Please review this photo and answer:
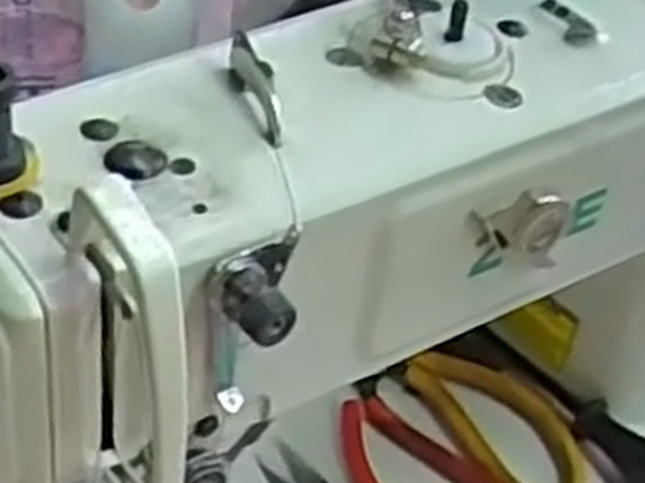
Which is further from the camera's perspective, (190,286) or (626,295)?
(626,295)

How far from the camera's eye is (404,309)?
393 millimetres

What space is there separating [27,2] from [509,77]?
0.315 metres

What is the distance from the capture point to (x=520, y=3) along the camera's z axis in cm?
42.7

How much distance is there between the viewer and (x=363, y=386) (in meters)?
0.575

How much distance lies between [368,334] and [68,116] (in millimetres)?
117

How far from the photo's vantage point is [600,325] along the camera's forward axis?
21.72 inches

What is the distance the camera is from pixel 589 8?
430mm

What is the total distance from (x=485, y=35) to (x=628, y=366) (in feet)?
0.698

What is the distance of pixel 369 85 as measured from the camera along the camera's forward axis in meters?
0.383

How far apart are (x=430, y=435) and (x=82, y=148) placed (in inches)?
10.82

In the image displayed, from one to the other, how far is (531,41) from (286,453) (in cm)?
22.6

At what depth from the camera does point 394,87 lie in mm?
383

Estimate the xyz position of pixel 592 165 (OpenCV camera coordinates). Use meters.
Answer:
(0.089, -0.025, 0.405)

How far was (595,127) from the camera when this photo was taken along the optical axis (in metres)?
0.395

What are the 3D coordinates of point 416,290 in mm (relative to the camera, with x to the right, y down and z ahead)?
(30, 16, 390)

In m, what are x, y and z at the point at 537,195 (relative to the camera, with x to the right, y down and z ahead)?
(0.068, -0.015, 0.391)

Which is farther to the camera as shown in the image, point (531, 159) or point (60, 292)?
point (531, 159)

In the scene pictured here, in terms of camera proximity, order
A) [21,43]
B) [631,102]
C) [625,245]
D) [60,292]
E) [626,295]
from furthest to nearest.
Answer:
1. [21,43]
2. [626,295]
3. [625,245]
4. [631,102]
5. [60,292]

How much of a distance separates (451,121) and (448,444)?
0.223m

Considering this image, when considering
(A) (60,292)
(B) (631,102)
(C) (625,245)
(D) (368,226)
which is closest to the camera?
(A) (60,292)

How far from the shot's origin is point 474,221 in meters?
0.381

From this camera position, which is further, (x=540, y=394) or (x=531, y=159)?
(x=540, y=394)
